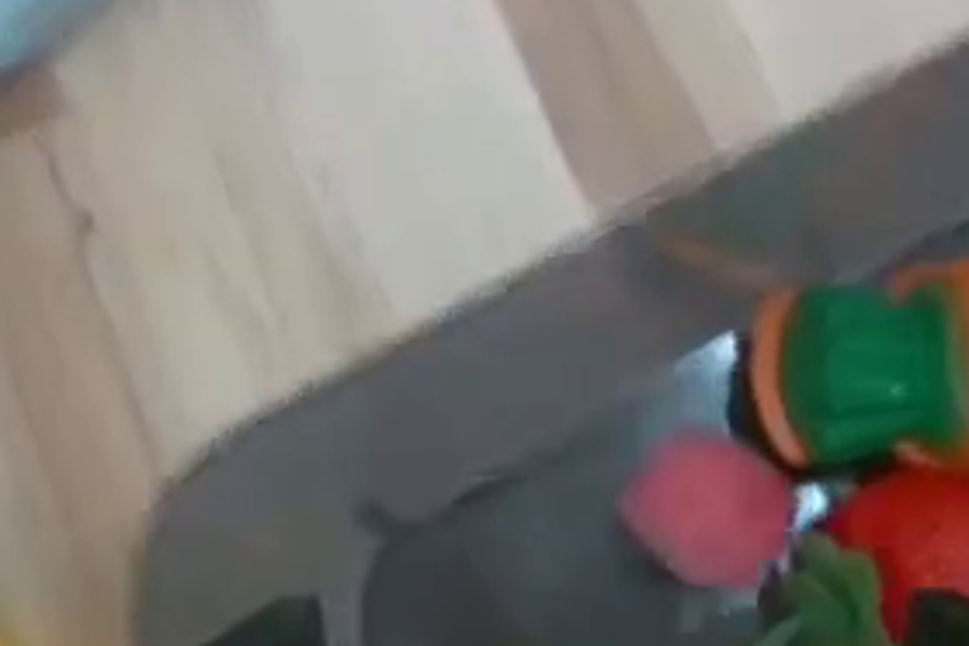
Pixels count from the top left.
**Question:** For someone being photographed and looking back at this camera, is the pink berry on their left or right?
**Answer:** Left

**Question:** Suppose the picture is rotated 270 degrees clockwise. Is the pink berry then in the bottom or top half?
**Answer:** Top

